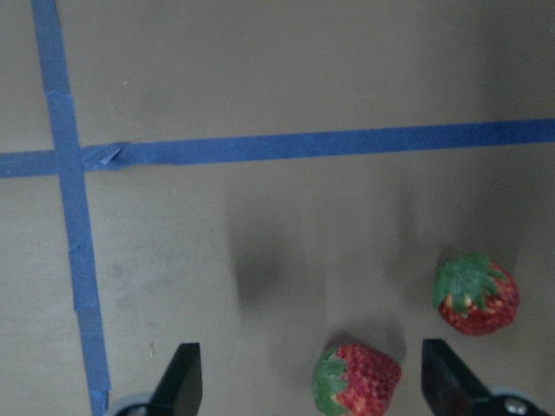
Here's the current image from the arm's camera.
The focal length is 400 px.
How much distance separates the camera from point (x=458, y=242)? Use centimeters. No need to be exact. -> 17 cm
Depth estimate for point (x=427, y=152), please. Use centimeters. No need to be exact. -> 17 cm
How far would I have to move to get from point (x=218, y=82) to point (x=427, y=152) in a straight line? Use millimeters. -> 89 mm
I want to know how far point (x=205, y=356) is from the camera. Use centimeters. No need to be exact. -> 18 cm
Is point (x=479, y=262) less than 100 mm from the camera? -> nope
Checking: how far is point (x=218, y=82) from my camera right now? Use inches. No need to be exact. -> 6 in
